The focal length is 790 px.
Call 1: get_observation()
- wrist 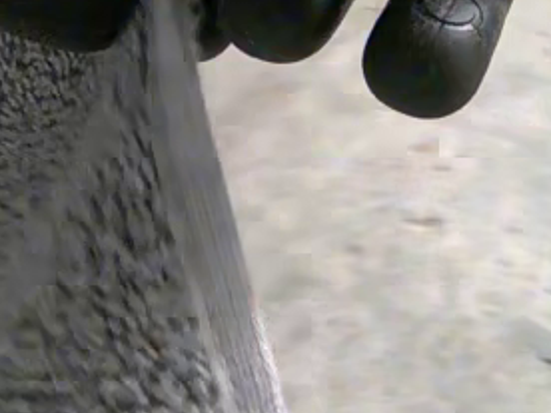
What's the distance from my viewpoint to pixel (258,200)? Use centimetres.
61.1
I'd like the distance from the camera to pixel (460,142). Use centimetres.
63.1
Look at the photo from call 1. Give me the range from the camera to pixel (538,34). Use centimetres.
65.8
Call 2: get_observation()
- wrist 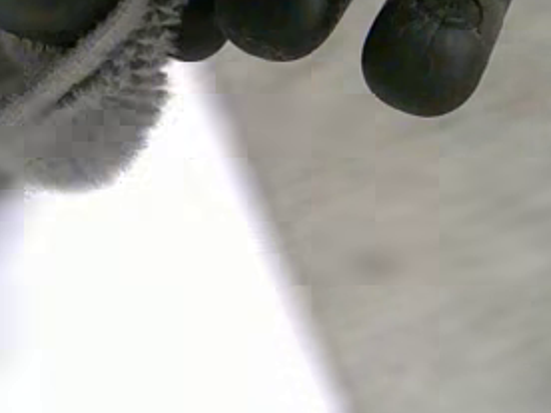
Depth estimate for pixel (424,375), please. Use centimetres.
61.1
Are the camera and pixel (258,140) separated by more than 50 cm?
Yes.
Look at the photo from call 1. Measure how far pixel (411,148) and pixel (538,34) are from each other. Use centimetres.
14.6
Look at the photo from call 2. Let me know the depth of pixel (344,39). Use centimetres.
62.6
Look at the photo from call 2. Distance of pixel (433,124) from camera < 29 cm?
No.
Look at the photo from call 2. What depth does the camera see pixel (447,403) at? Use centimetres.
60.6
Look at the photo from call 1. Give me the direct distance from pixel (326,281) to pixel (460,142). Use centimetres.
15.3
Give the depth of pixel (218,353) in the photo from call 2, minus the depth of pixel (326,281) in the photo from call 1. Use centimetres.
-9.2
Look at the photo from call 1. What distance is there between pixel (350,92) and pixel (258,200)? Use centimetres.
11.7
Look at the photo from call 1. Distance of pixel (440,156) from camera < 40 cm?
No.
